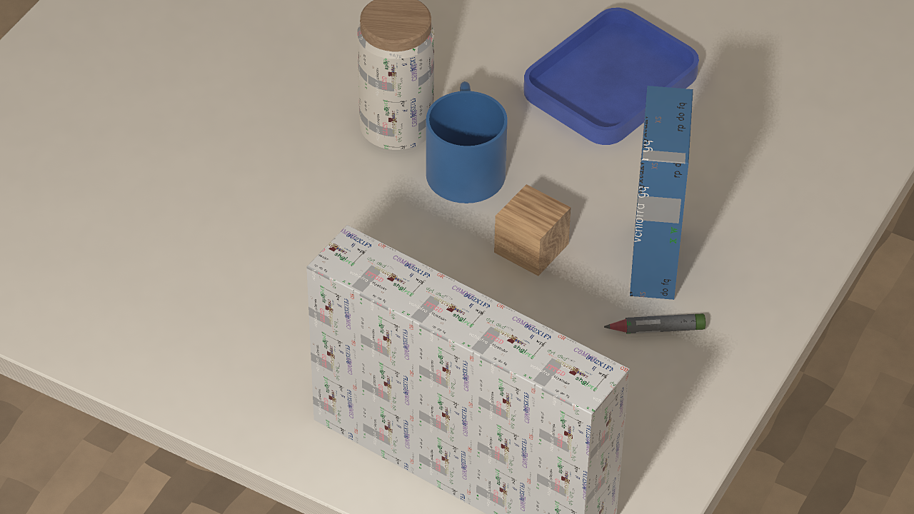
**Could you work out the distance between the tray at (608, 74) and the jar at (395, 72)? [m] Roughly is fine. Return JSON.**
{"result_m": 0.3}

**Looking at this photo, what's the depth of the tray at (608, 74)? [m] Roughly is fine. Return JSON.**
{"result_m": 2.7}

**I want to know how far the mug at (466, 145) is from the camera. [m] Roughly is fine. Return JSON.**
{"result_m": 2.5}

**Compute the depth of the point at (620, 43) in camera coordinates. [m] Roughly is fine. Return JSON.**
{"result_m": 2.7}

